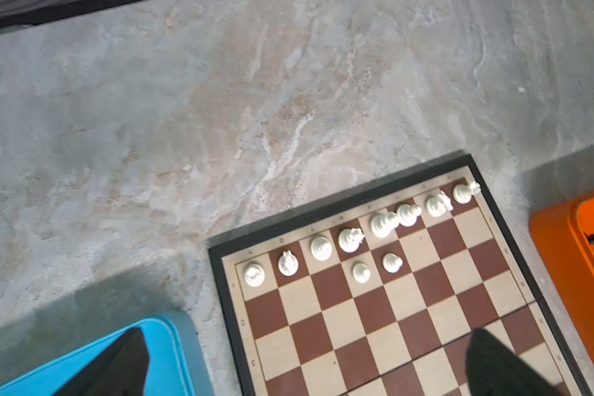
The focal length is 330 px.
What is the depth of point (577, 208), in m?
0.31
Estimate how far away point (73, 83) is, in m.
0.37
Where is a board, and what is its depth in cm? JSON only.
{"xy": [350, 353], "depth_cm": 29.3}
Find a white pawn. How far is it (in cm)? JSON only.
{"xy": [409, 213], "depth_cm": 31.7}
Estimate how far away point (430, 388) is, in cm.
28.9
